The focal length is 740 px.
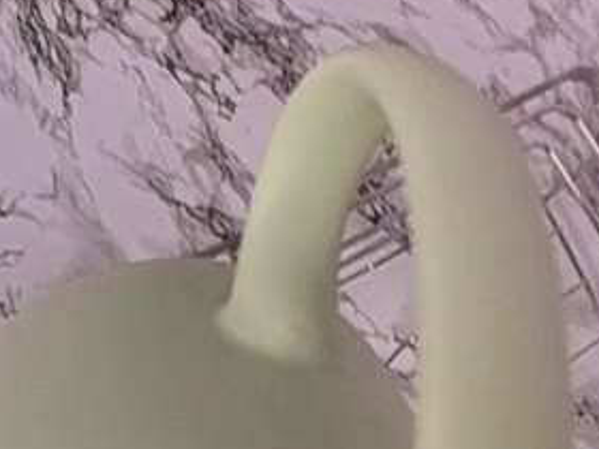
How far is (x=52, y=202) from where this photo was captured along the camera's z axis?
376mm

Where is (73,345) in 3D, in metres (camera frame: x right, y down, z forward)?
(-0.024, 0.013, 0.075)

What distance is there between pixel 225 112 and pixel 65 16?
0.114 meters

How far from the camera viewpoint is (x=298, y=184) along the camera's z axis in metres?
0.077

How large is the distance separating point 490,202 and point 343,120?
0.080 feet

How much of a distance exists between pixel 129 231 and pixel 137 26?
12.4 centimetres

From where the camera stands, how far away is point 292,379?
73mm

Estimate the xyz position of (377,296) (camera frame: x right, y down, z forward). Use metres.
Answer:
(0.041, 0.037, 0.383)

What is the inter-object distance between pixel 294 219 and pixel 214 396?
0.021 m

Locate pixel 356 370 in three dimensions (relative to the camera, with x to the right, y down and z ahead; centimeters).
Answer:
(0.6, 1.6, 8.0)

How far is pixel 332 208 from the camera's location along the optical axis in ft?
0.258

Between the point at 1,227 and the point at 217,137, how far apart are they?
0.414ft

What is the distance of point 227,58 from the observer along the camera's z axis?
1.350ft

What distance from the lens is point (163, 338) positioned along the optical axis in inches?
2.94

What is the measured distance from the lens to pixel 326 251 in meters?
0.080

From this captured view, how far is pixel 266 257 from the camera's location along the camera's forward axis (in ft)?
0.258

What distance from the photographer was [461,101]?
2.26 inches

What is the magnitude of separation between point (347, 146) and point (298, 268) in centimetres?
1.4
